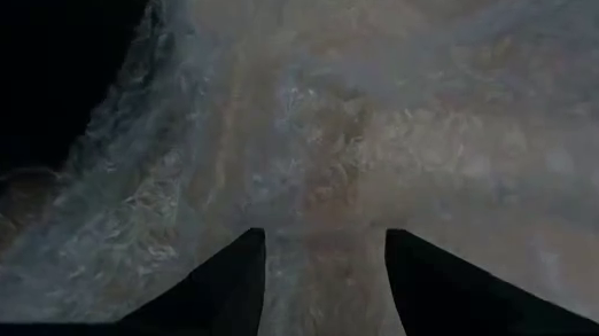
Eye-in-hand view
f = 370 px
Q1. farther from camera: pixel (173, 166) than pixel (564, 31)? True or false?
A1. False

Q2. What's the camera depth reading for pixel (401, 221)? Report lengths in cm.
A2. It's about 13.2 centimetres away.

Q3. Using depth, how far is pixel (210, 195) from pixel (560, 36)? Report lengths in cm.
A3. About 18.2 centimetres apart.

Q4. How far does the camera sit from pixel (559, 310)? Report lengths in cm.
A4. Depth: 6.2 centimetres.

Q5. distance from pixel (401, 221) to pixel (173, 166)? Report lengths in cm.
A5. About 8.3 centimetres, straight-line.

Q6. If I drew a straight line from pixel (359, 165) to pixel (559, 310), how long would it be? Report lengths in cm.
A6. It's about 8.4 centimetres.

